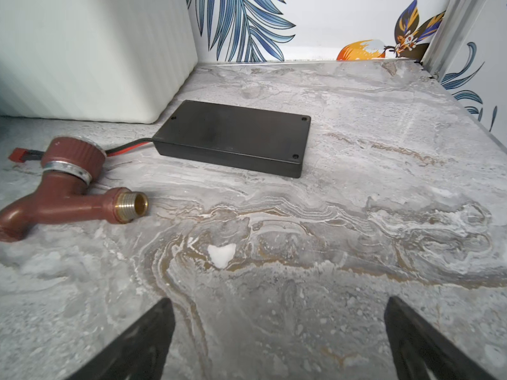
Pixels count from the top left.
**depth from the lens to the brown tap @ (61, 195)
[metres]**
about 0.167 metres

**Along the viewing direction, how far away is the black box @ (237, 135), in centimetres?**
about 20.6 centimetres

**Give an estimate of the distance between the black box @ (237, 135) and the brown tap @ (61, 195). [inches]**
about 5.7 inches

